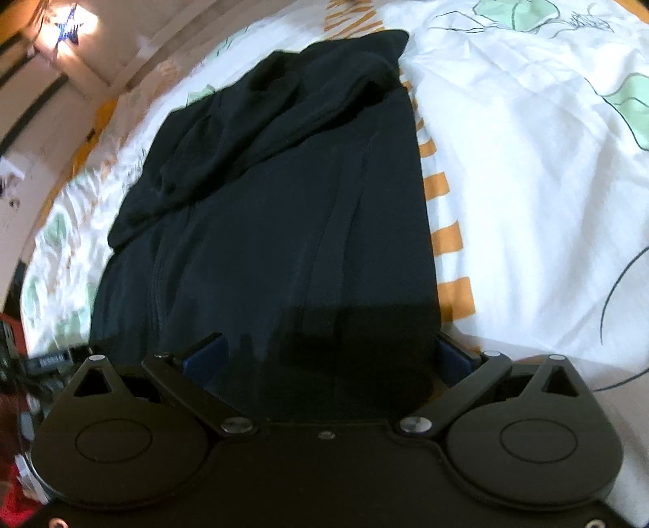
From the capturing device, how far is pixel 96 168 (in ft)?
2.57

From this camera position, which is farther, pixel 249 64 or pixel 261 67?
pixel 249 64

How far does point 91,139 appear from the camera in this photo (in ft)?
3.22

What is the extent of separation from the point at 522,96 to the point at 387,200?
0.12m

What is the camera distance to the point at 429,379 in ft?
0.38

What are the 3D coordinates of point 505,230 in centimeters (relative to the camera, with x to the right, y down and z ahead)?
(8.1, -1.7, 12.1)

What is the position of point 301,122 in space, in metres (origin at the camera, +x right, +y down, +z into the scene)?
(-0.022, -0.115, 0.222)

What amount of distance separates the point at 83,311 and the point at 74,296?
9.9cm

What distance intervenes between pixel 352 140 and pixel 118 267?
13.33 inches

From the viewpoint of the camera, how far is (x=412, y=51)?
0.775ft

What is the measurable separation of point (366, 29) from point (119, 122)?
1092 millimetres

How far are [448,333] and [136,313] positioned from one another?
0.28 metres

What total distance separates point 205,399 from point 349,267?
0.10 m

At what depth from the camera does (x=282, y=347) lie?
0.15m

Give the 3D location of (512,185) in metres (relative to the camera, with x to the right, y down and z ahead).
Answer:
(0.091, -0.041, 0.127)

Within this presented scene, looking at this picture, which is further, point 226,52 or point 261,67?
point 226,52

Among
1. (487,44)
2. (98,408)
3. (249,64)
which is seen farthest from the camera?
(249,64)

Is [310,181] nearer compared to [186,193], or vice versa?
[310,181]

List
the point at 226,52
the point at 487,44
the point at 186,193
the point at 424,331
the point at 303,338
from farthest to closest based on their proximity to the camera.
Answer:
the point at 226,52 > the point at 186,193 > the point at 487,44 > the point at 303,338 > the point at 424,331

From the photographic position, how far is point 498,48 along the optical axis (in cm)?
17.2

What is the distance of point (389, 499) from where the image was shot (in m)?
0.04

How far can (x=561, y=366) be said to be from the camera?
0.07 metres

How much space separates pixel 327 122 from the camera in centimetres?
21.7
